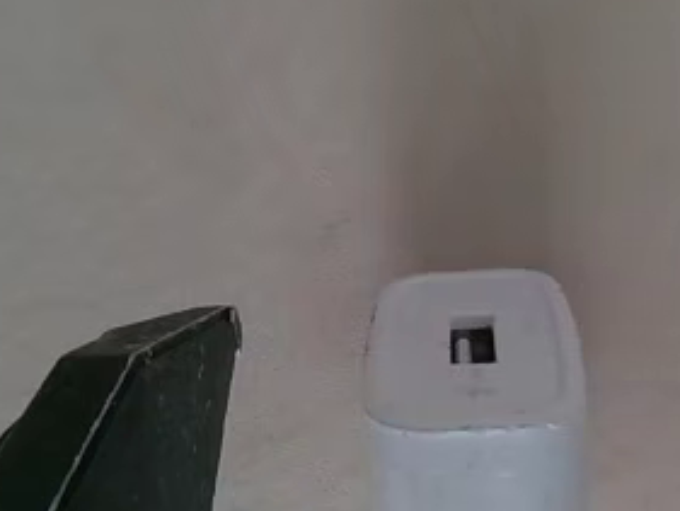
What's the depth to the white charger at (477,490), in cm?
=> Maybe 9.8 centimetres.
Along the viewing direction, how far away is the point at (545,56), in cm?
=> The depth is 12.0 centimetres.
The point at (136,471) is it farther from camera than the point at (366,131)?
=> no
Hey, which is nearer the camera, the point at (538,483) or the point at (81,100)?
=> the point at (538,483)
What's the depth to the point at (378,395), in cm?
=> Roughly 10.4 centimetres from the viewpoint.
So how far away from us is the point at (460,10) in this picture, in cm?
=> 11.9 centimetres.
